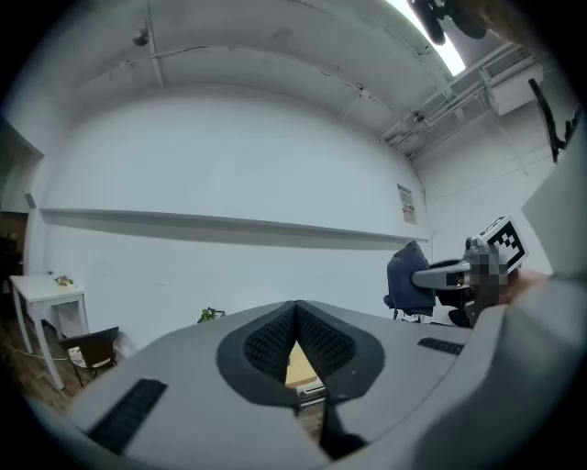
Figure out whether point (393, 195) or point (399, 148) is nearer the camera.
=> It's point (393, 195).
Along the viewing direction, how far away is point (299, 154)? Give it in mm.
=> Roughly 1106 millimetres from the viewpoint.
Say which is more distant from the camera: point (176, 311) or point (297, 139).
=> Point (297, 139) is the farther one.
